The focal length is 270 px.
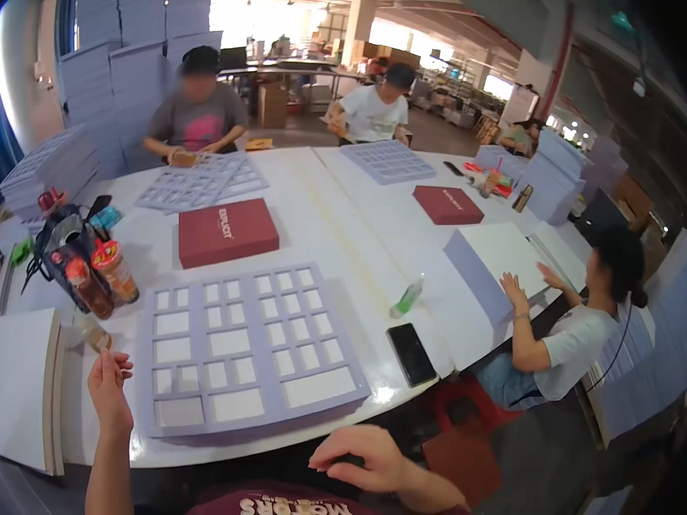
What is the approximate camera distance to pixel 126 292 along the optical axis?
0.52 metres

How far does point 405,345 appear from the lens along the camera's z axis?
25.17 inches

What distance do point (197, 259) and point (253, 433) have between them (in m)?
0.49

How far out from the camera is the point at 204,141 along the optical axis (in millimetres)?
1143

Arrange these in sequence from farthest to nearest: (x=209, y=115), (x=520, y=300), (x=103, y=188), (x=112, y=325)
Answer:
1. (x=209, y=115)
2. (x=103, y=188)
3. (x=520, y=300)
4. (x=112, y=325)

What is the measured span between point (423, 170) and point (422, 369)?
43.68 inches

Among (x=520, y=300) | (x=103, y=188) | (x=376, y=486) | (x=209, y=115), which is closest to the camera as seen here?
(x=376, y=486)

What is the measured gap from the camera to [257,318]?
52.2cm

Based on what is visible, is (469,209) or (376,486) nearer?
(376,486)

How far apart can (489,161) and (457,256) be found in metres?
1.44

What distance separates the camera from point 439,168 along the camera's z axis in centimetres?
153.2

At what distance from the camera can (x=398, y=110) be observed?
1.57 meters

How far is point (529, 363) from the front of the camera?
505mm

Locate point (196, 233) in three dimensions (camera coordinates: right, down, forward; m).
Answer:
(-0.442, -0.074, 0.708)

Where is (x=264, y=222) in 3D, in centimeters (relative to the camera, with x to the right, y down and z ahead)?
(-24.4, -11.2, 79.9)

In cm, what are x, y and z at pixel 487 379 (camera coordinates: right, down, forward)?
(57.5, 46.2, 84.2)

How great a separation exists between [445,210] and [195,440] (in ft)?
3.91

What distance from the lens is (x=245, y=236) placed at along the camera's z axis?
744 millimetres

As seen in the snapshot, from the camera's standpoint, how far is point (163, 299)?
49.0cm

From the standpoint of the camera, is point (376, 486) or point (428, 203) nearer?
point (376, 486)

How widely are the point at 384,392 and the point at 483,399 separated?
0.75 meters

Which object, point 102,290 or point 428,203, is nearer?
point 102,290

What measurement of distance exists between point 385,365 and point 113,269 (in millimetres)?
692
